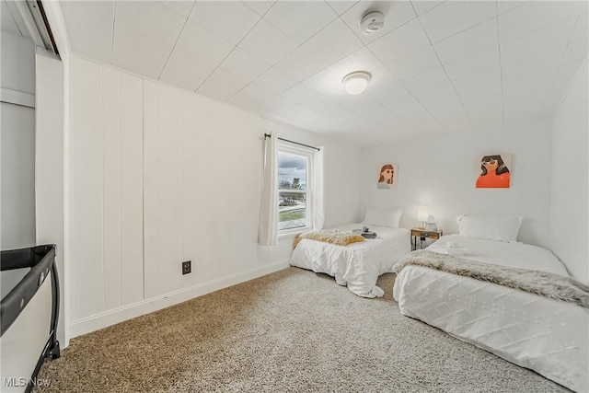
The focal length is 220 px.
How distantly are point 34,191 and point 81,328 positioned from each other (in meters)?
1.07

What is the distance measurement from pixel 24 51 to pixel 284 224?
9.75 feet

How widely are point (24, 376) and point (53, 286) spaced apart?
51cm

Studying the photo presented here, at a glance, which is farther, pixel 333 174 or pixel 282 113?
pixel 333 174

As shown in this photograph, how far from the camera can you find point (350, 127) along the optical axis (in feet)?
11.0

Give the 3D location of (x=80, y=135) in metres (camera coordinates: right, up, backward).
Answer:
(-1.66, 0.47, -1.69)

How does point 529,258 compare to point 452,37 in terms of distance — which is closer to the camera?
point 452,37

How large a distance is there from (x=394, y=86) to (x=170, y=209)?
2.47 m

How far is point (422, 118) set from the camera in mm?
2904

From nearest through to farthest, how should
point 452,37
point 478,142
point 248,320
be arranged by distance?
point 452,37 < point 248,320 < point 478,142

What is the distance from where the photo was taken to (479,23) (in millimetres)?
1306

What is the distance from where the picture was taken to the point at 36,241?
1448 mm

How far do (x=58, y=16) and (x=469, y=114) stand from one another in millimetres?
3898

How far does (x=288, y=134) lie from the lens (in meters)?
3.28

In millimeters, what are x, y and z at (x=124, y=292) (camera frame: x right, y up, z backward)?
(-1466, -826, -1877)

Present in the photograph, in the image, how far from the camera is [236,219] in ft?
8.75

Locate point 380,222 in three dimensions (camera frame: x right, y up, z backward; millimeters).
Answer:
(1609, -482, -4066)

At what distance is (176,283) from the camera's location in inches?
85.7

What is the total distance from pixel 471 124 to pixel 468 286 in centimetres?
259

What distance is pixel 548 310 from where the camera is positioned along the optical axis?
1.37m

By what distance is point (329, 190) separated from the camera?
13.2ft

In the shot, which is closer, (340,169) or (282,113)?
(282,113)

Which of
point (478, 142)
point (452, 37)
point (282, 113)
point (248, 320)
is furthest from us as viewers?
point (478, 142)
